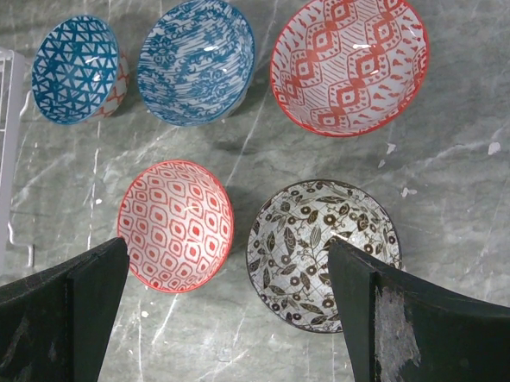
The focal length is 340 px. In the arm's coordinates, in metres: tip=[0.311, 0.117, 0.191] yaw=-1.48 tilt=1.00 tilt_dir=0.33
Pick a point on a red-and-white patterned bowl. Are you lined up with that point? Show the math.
Red-and-white patterned bowl: at (349, 60)
Where the gripper would land if lowered straight down: (301, 236)
Gap right in the picture ~ 0.045 m
Gap up in the picture ~ 0.158 m
Picture right, in the arm's axes = (cos(yaw), sin(yaw)) = (cos(-1.48), sin(-1.48)) = (0.091, -0.996)
Picture up, in the arm's axes = (-sin(yaw), cos(yaw)) = (0.996, 0.091)
Move = gap right * picture right + gap up * picture up = 0.045 * (0.091, -0.996) + 0.158 * (0.996, 0.091) = (0.161, -0.030) m
Target = tip + move = (0.311, 0.117) + (0.161, -0.030) = (0.472, 0.087) m
Length of the move = sqrt(0.161**2 + (-0.030)**2) = 0.164 m
Lined up (within 0.02 m)? 0.164 >= 0.02, so no
